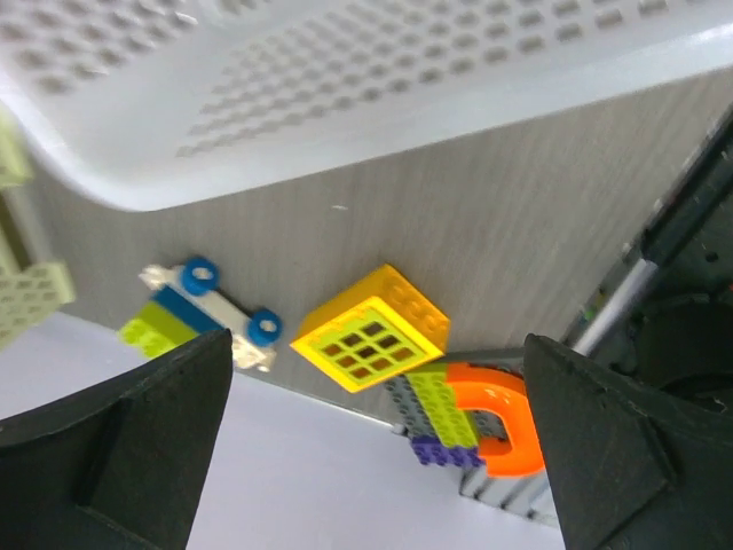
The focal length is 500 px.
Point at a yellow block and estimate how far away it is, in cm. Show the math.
Position in the image: (372, 335)
Edge pixels: (344, 292), (397, 374)
Span in the image = √((397 − 344)² + (374 − 292)²) = 98 px
Real span ≈ 6.9 cm
Distance = focal length × real span ÷ span in the image = 500 × 6.9 ÷ 98 = 35.2 cm
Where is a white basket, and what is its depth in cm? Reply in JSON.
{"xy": [183, 100], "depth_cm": 21.5}
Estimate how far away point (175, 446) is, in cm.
10.7
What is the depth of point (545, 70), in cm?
13.2
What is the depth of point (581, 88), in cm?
13.1
